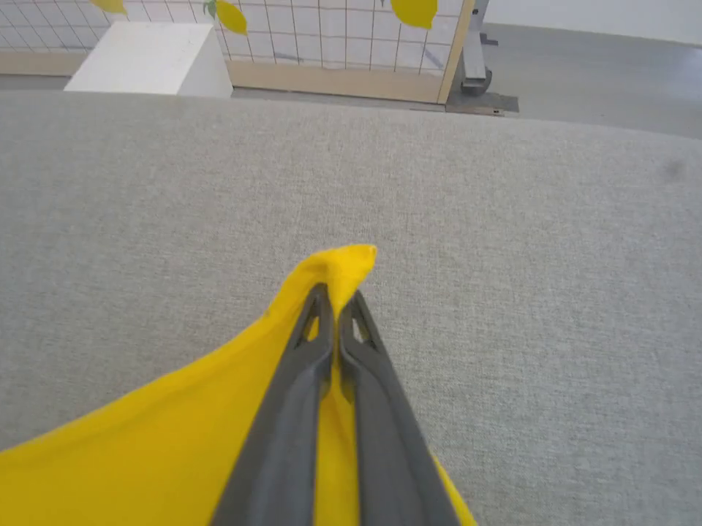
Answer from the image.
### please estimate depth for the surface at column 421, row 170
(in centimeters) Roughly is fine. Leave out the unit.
24

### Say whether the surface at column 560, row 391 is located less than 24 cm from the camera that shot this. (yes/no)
Yes

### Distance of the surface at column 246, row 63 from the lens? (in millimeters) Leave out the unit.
737

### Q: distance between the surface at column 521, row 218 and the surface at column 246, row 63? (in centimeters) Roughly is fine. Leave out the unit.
72

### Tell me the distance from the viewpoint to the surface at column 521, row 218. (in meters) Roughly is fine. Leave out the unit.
0.22

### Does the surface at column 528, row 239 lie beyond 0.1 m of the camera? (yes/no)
Yes

